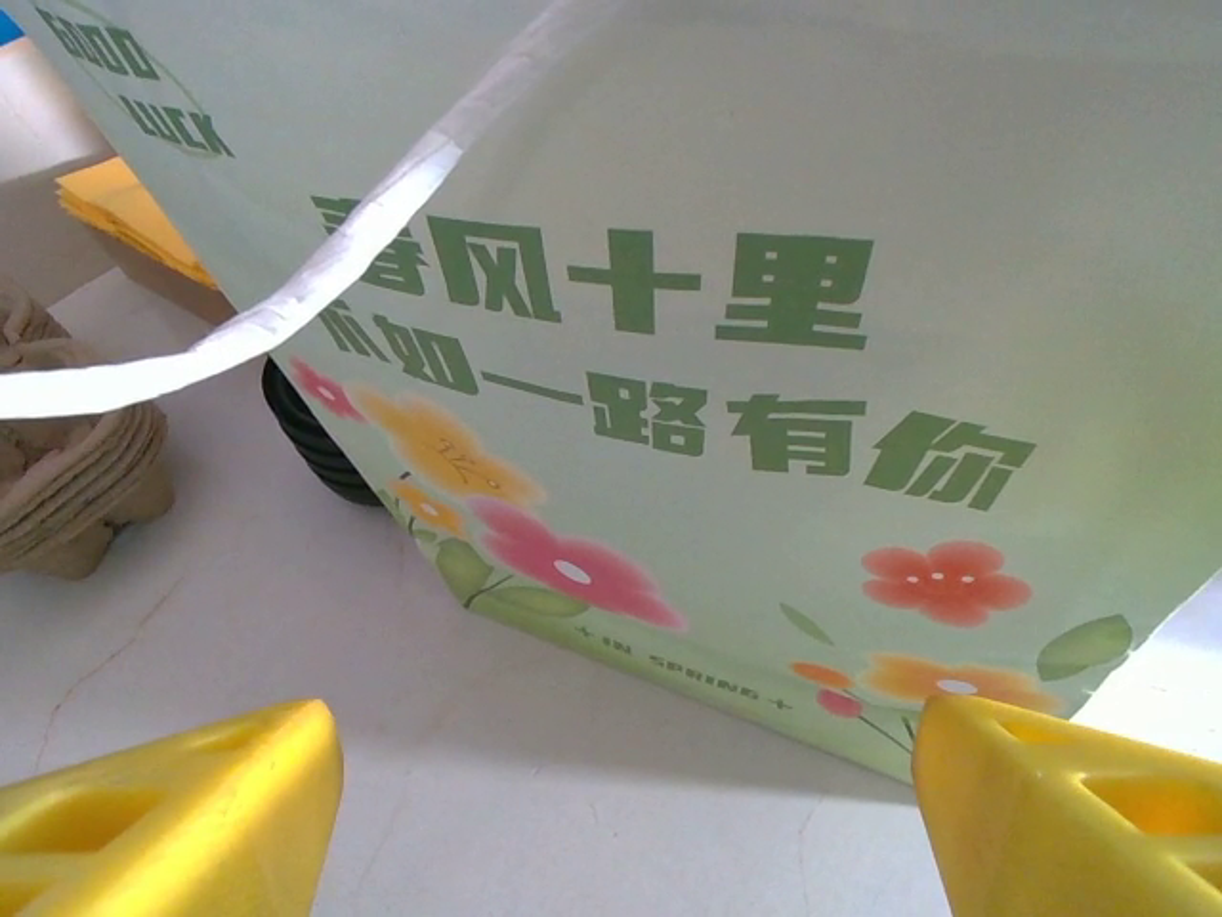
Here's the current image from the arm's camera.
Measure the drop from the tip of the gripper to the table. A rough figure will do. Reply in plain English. I'd estimate 19 cm.
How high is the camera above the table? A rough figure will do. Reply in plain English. It's 28 cm up.
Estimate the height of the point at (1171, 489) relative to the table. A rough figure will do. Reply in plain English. Its height is 19 cm.
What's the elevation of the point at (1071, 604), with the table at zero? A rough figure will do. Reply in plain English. It's 15 cm up.
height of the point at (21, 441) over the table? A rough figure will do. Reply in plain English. It's 4 cm up.
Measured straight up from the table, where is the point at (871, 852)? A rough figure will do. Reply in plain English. It's 0 cm up.
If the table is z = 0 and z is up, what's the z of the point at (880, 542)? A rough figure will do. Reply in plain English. It's 16 cm up.
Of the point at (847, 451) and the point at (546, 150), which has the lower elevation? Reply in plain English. It's the point at (847, 451).
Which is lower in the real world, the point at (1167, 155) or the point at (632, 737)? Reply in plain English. The point at (632, 737) is lower.
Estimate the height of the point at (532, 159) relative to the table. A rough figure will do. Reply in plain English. It's 23 cm up.
